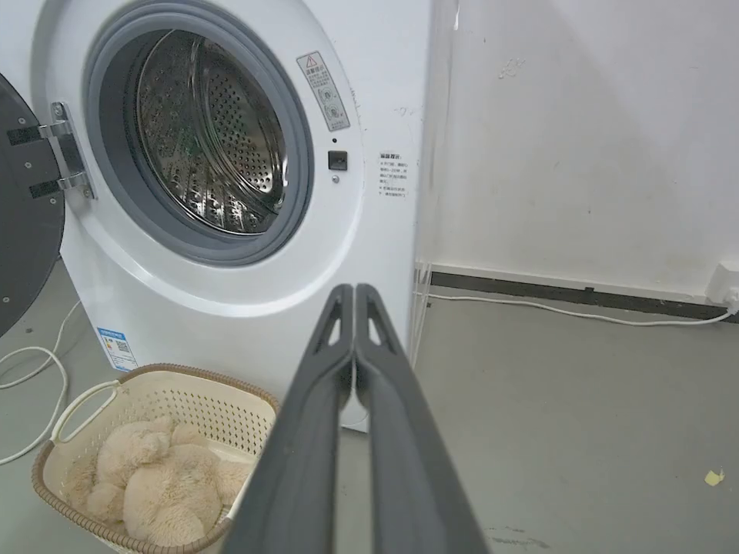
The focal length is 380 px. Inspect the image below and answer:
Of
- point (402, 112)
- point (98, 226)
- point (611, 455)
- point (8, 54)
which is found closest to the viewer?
point (402, 112)

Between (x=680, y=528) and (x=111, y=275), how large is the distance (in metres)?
0.952

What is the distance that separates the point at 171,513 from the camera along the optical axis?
1.485ft

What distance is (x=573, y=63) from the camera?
0.754m

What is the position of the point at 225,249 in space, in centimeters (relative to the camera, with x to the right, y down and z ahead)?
(-21.4, -4.1, 54.9)

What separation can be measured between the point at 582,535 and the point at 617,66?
819 millimetres

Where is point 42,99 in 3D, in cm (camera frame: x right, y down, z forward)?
(-45.7, -24.9, 48.3)

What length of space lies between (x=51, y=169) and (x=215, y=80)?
324mm

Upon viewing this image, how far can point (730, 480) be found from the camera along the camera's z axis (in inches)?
23.66

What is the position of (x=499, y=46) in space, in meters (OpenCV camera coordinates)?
(0.262, -0.465, 0.767)

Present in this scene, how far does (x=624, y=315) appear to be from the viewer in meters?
0.959

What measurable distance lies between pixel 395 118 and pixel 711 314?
993 millimetres

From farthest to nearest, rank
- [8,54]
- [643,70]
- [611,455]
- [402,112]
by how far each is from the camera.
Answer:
[643,70] > [611,455] > [8,54] > [402,112]

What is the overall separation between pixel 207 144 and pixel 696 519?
1.005 metres

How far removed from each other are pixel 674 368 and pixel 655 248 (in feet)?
0.896

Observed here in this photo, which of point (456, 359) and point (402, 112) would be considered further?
point (456, 359)

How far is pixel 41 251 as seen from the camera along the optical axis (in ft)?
1.669

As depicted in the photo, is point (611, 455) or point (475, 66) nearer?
point (611, 455)

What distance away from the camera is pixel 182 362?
0.670m

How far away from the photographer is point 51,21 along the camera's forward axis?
1.388ft

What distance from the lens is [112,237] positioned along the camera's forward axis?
0.584 meters

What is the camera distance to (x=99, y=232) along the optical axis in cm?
57.8

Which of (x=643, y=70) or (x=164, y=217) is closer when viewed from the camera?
(x=164, y=217)
